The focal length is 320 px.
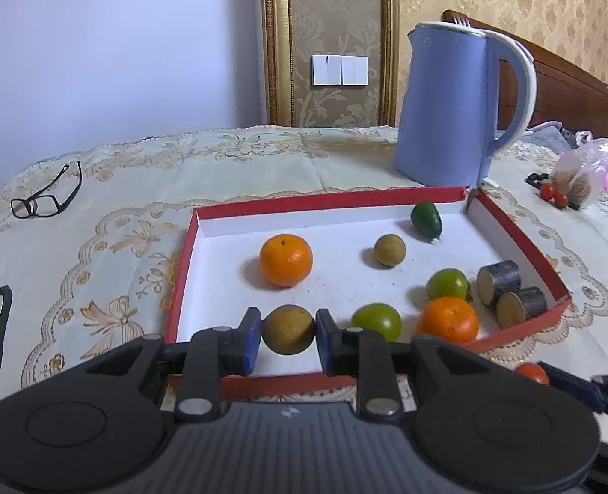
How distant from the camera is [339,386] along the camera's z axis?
0.617 ft

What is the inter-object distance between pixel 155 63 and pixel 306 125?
0.488m

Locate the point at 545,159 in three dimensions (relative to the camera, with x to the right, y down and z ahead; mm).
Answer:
(575, -198, 573)

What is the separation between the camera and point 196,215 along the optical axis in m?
0.305

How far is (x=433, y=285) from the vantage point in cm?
23.8

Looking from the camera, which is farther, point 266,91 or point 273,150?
point 266,91

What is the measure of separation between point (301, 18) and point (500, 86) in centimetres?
79.7

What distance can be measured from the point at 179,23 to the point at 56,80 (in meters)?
0.414

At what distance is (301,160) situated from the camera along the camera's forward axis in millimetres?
487

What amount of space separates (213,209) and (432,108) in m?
0.308

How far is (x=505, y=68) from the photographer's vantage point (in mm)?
914

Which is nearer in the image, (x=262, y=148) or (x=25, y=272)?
(x=25, y=272)

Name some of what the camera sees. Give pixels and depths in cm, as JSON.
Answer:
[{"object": "red-walled tray", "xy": [324, 201], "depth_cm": 32.6}, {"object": "dark green fruit", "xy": [426, 219], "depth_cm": 30.8}, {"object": "brown round fruit", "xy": [288, 329], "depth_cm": 13.2}, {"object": "blue kettle", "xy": [453, 108], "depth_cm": 35.8}]

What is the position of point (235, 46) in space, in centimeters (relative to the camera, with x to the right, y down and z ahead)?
(-19.2, -57.7, 77.6)

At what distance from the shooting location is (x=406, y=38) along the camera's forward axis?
0.838 metres

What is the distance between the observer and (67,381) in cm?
5.9

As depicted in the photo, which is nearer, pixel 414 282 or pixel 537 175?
pixel 414 282

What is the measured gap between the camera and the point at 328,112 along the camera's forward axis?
88.9cm
